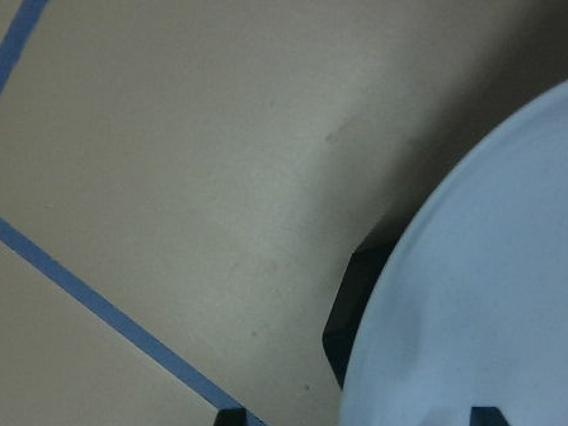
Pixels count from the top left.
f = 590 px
Report the depth value at pixel 332,328. Round it. Answer in a sentence.
Judging by eye, pixel 332,328 is 20 centimetres from the camera.
Report the depth value at pixel 412,398. Round it. Answer in a sentence.
Judging by eye, pixel 412,398 is 19 centimetres from the camera.
Report the depth value at pixel 303,215. Round it. Answer in a sentence.
Judging by eye, pixel 303,215 is 25 centimetres from the camera.
Report the depth value at pixel 334,405. Round it. Answer in a sentence.
Judging by eye, pixel 334,405 is 27 centimetres from the camera.
Report the depth value at pixel 183,57. Round it. Answer in a sentence.
Judging by eye, pixel 183,57 is 24 centimetres from the camera.
